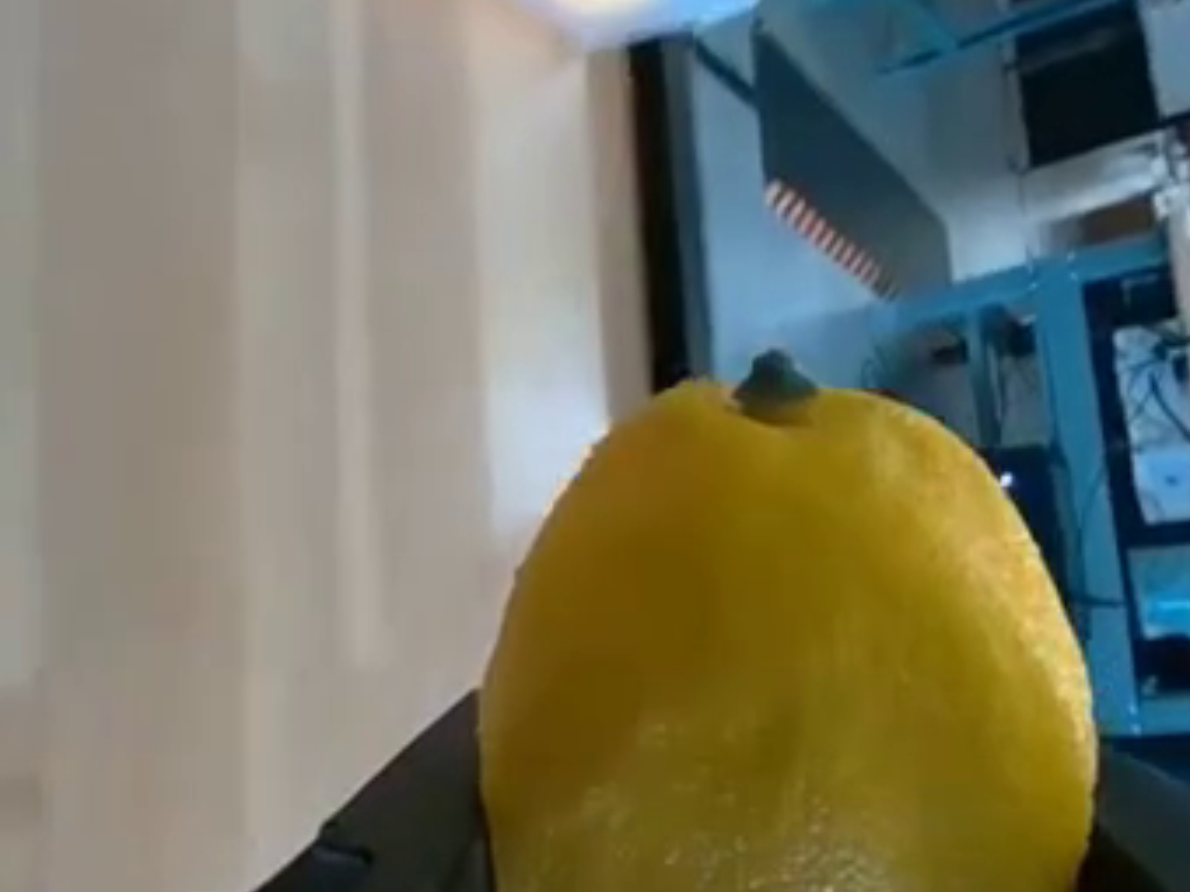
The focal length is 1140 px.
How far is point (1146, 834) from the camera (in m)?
0.076
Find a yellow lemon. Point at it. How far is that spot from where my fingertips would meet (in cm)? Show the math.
Where the fingertips would meet: pixel (745, 760), depth ≈ 10.9 cm
Yellow lemon: pixel (785, 781), depth ≈ 7.5 cm
Forward = object depth - fingertip depth = 7.5 - 10.9 = -3.4 cm
Right of the fingertips ≈ -0.1 cm
Down from the fingertips ≈ -0.4 cm
Total distance = sqrt(forward^2 + right^2 + down^2) = sqrt((-3.4)^2 + (-0.1)^2 + (-0.4)^2) = 3.4 cm
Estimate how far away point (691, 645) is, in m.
0.075
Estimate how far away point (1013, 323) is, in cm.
353.1
